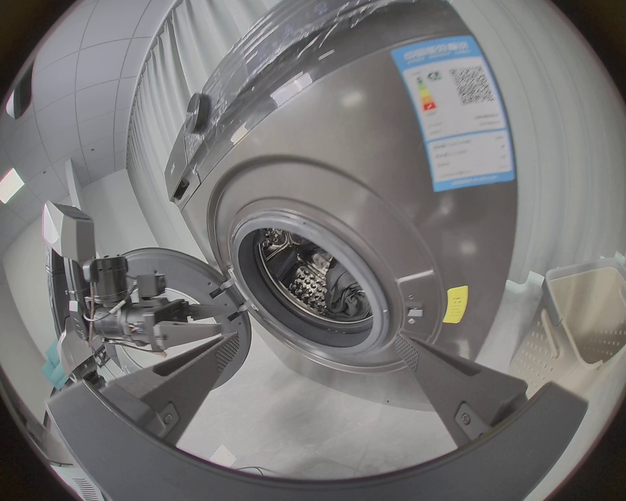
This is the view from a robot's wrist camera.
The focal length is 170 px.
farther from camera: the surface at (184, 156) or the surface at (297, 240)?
surface at (297, 240)

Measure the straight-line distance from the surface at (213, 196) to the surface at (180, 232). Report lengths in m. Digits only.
2.102

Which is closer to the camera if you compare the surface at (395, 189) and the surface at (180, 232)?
surface at (395, 189)

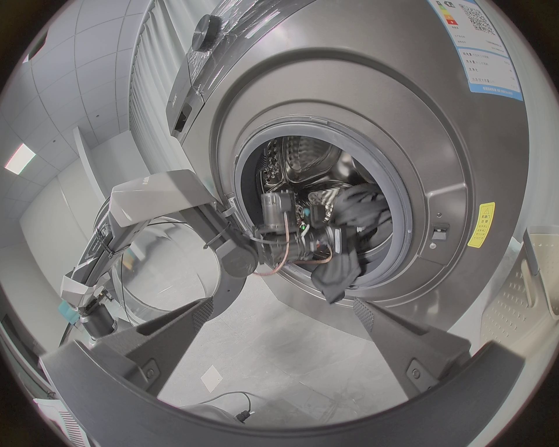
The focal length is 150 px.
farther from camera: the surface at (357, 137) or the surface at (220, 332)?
surface at (220, 332)

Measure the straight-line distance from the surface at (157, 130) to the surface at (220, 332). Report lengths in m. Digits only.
2.286

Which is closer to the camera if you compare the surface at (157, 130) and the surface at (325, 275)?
surface at (325, 275)

